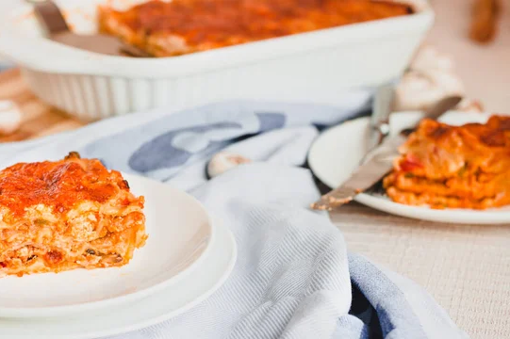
Using depth, how far is the slice of lasagna near 46,218 from point 287,159?
Answer:
198 mm
Which is nearer to us in this shot, the metal knife near 377,162 or point 85,252?
Answer:
point 85,252
Check which of point 287,159 and point 19,175 is farther from the camera.
Answer:
point 287,159
Find the real distance, not the image one, between point 19,175 and the metal knife near 377,162.
Answer:
217 mm
What depth does the camera see the slice of lasagna near 46,218 at?
Answer:
510 mm
How far is point 85,252 away from point 134,298?
Answer:
50 mm
camera to point 134,298 distance pls
Answer:
481 mm
